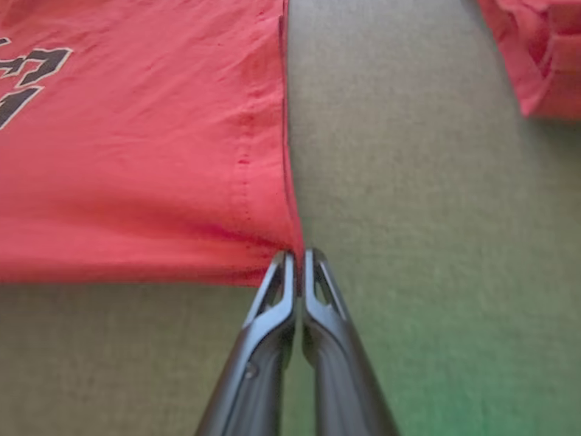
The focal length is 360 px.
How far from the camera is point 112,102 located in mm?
182

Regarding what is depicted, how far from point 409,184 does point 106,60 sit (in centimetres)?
17.9

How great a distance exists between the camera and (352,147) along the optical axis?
0.15 m

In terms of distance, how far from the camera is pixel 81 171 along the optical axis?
0.16 meters

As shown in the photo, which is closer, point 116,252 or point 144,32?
point 116,252

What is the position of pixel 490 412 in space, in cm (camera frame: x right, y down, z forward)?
(5.4, 5.3, 9.6)

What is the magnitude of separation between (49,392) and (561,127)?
209mm

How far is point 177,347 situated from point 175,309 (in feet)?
0.04

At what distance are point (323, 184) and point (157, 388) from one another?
9.1 cm

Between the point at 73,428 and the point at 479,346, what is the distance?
133 millimetres

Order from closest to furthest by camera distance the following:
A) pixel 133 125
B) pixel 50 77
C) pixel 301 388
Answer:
pixel 301 388
pixel 133 125
pixel 50 77

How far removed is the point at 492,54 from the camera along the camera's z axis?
0.16 meters

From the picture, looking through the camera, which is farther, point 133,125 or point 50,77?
point 50,77

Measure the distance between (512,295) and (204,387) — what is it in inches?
3.93

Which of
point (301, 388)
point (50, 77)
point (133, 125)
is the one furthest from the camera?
point (50, 77)

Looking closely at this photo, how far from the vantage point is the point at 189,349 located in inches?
4.73

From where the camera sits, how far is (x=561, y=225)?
0.380 feet

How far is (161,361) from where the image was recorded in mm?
121

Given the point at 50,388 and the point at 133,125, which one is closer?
the point at 50,388

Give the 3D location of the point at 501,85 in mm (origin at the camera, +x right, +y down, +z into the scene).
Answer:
(87, -54, 149)

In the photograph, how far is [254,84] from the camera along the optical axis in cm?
16.9

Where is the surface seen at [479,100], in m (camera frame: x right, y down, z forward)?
(0.077, -0.047, 0.147)

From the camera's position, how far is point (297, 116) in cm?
15.9
